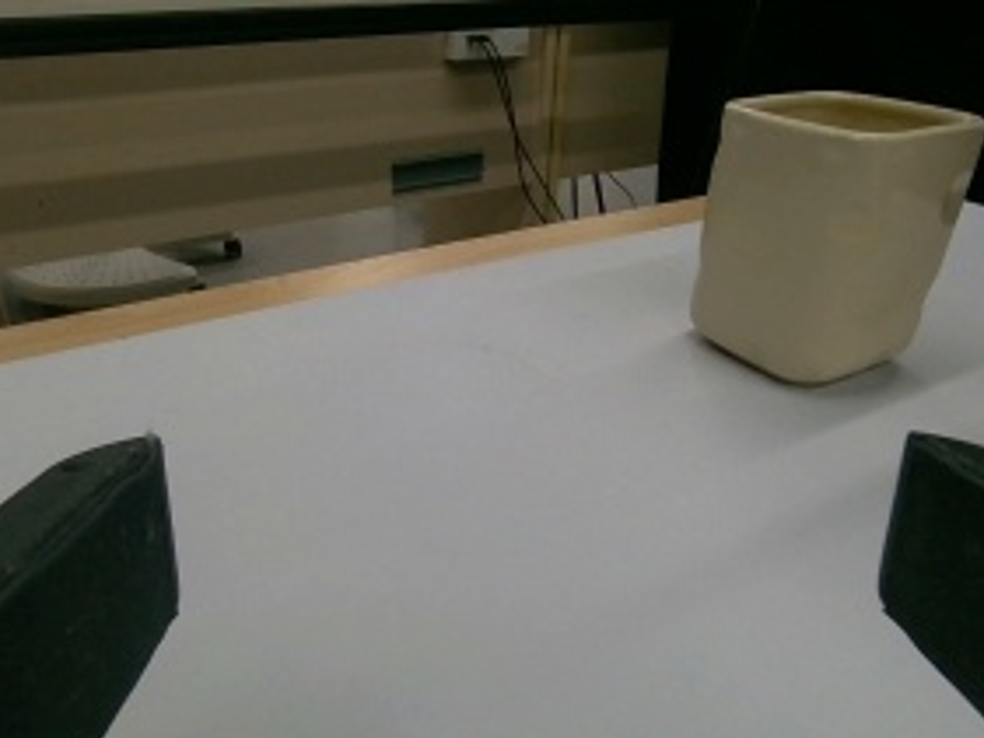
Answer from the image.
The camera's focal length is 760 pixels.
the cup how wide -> ~97 mm
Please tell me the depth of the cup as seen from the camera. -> ~278 mm
